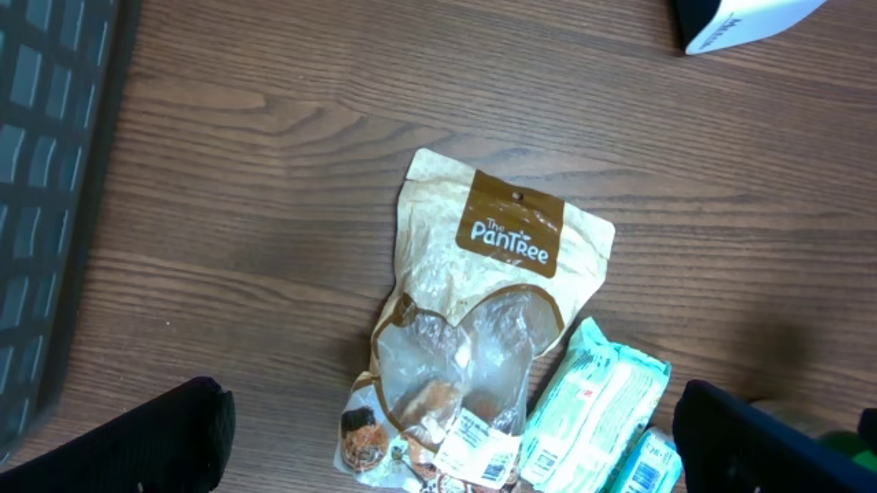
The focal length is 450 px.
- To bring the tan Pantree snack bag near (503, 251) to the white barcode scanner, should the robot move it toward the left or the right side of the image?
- right
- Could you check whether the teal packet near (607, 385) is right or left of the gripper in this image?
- right
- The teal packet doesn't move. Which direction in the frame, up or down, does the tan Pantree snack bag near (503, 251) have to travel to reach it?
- down
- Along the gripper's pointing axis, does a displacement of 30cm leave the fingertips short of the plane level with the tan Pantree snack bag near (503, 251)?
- no
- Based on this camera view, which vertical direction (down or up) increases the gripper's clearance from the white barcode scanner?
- down
